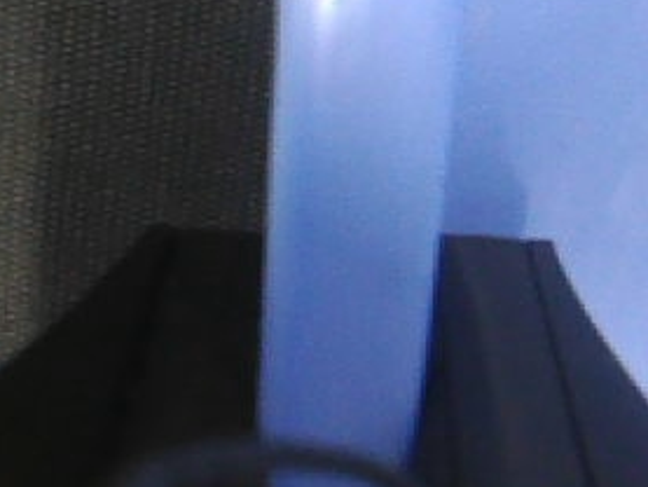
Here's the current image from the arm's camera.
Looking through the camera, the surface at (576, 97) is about 14 centimetres away.
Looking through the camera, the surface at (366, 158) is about 9 centimetres away.
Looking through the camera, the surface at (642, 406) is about 9 centimetres away.
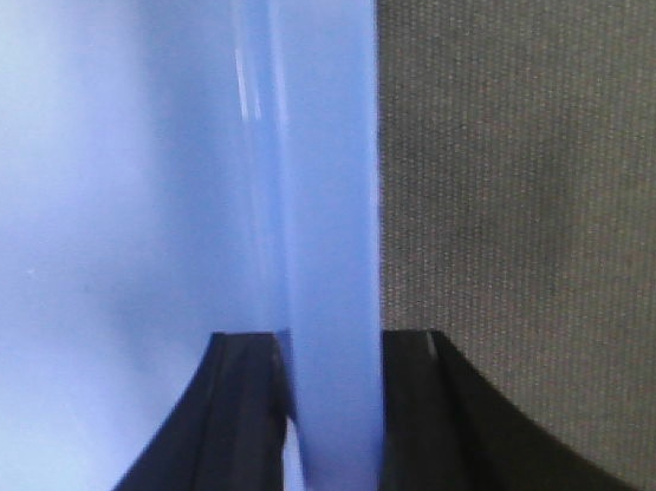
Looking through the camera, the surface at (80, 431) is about 15 centimetres away.
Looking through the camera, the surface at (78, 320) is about 15 centimetres away.
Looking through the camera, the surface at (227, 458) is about 8 centimetres away.
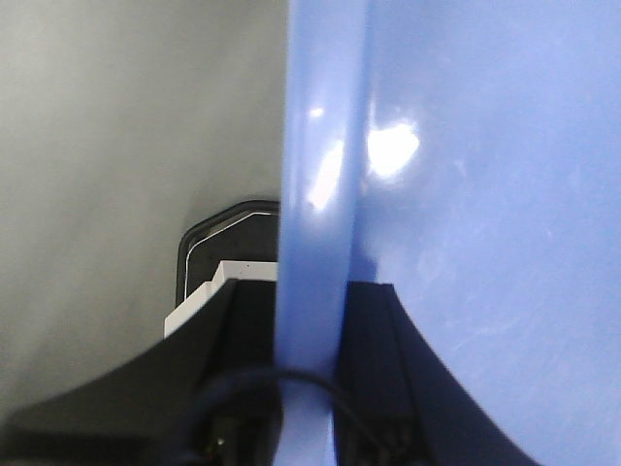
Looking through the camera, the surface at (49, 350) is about 102 centimetres away.
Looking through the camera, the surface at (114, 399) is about 7 centimetres away.
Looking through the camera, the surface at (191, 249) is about 99 centimetres away.
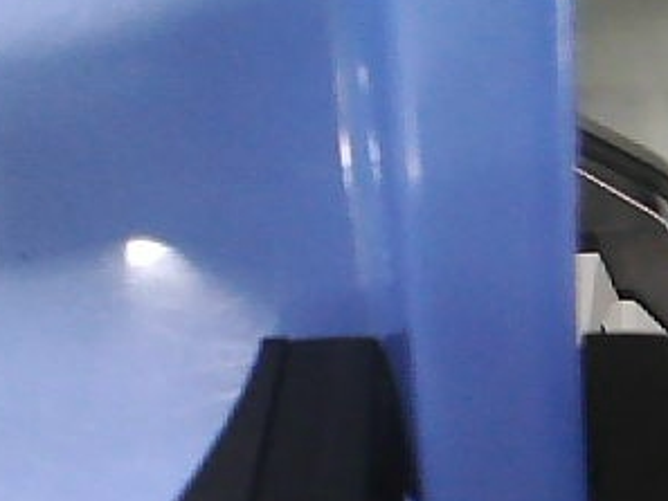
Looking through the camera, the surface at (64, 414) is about 16 centimetres away.
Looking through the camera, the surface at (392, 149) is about 10 centimetres away.
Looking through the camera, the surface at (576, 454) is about 10 centimetres away.
